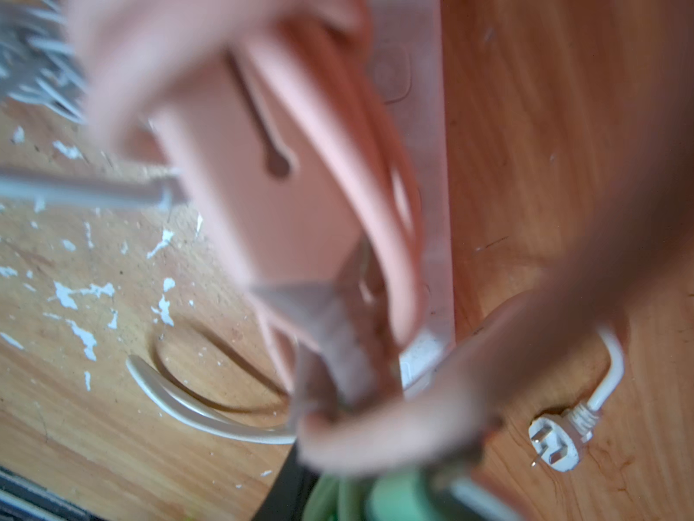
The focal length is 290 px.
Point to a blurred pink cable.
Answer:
(380,148)

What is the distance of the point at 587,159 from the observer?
0.127 m

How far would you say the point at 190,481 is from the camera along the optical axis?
0.879 feet

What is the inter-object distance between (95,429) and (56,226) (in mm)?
164

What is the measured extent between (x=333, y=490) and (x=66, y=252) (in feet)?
0.614

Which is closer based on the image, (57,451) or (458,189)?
(458,189)

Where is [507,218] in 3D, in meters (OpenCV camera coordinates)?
(0.081, -0.020, 0.142)

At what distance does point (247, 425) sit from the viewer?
228 millimetres

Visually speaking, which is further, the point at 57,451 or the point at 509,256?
the point at 57,451

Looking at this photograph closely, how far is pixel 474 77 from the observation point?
11.6 cm

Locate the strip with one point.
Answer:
(428, 352)

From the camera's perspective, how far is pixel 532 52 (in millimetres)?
111

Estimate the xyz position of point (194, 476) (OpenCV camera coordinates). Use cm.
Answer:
(-13.0, 17.3, 26.4)

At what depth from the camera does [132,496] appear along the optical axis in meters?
0.283

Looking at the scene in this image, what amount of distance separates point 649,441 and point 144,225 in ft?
1.240

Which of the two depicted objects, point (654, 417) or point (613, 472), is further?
point (613, 472)

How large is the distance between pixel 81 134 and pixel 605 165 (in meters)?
0.240

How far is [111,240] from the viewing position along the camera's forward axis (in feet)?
0.529

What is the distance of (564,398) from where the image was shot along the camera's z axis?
0.658ft

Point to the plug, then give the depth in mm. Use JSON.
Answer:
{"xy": [556, 443], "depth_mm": 195}
